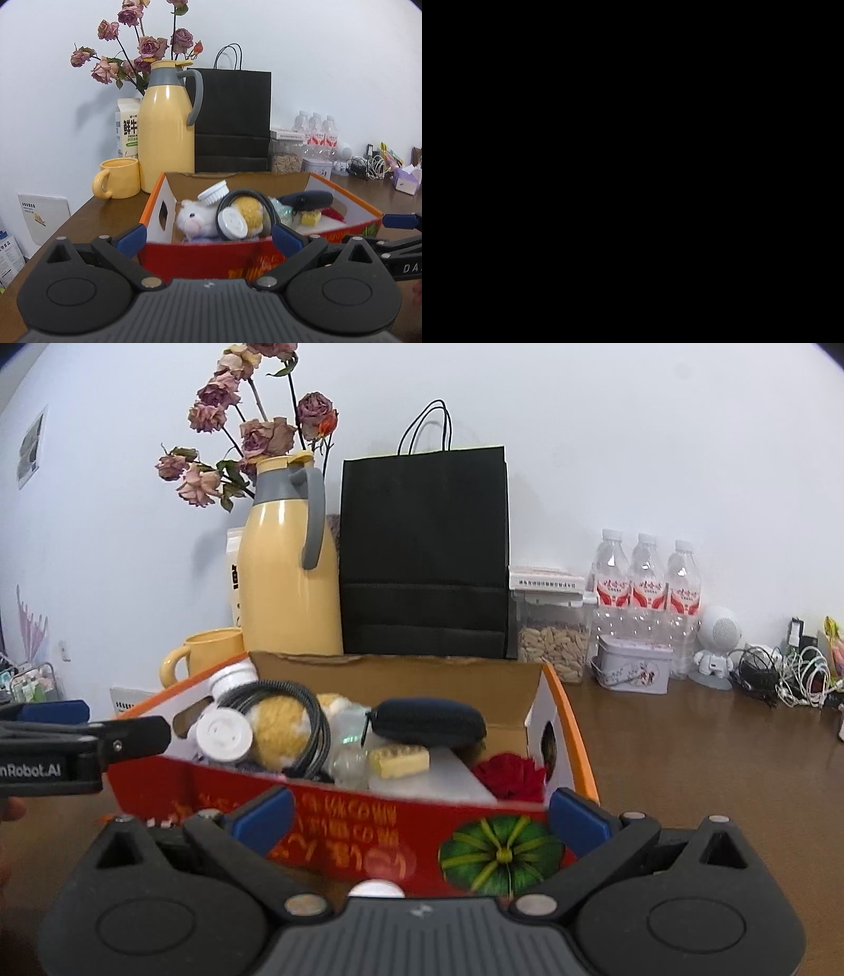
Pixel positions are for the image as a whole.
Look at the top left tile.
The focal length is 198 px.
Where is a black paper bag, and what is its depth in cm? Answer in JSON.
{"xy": [233, 118], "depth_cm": 54.8}
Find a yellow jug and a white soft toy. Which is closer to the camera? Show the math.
Yellow jug: pixel (165, 126), depth ~ 40.4 cm
White soft toy: pixel (195, 219), depth ~ 24.1 cm
Compare the depths: 24.1 < 40.4
Answer: white soft toy
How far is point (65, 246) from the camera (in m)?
0.071
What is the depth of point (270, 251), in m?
0.177
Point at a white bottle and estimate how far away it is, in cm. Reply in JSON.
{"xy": [233, 221], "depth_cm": 21.9}
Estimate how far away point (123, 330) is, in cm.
3.5
